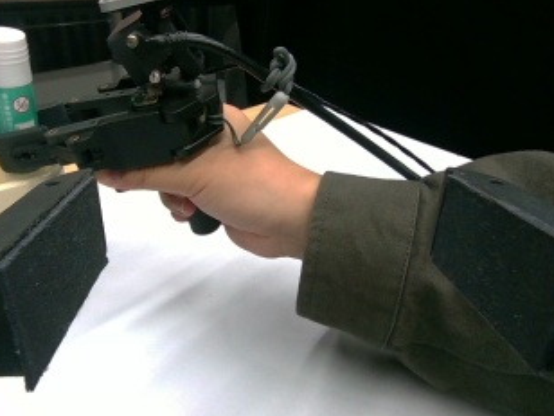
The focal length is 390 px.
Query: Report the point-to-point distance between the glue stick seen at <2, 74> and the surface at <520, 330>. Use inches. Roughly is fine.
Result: Straight line: 10 inches.
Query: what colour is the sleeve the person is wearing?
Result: dark olive green
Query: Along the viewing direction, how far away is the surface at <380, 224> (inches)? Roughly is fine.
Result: Maybe 9 inches.
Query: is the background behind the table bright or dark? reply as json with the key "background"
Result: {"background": "dark"}
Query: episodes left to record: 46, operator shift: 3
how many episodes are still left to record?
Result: 46 episodes
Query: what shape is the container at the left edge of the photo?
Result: a cylinder
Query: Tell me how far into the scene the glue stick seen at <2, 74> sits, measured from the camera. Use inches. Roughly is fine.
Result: Around 8 inches.
